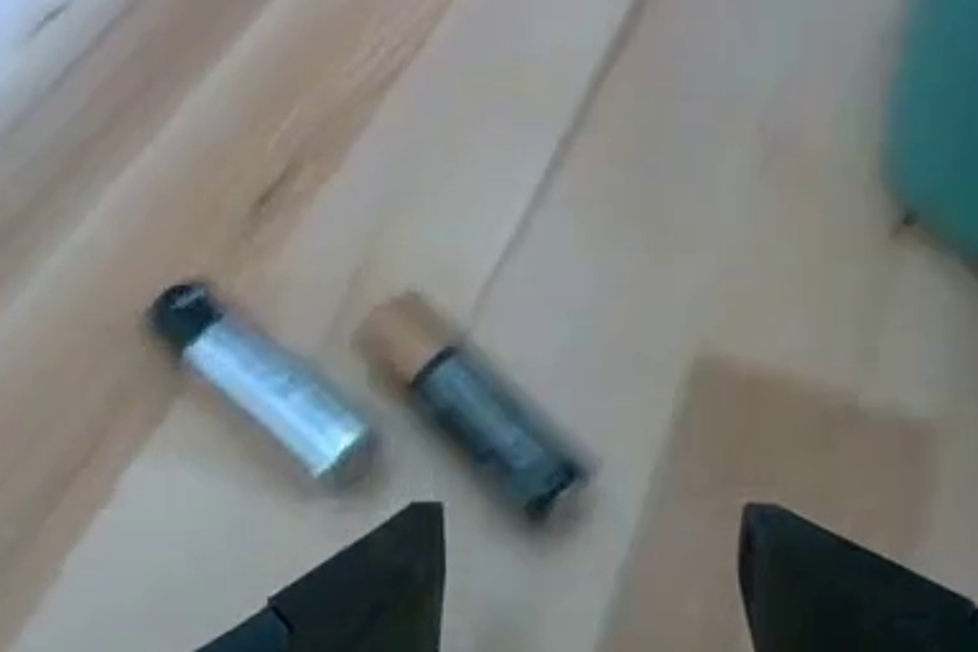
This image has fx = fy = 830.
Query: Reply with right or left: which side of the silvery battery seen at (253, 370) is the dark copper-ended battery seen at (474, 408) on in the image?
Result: Right
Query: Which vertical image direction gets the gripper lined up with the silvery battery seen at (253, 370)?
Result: Up
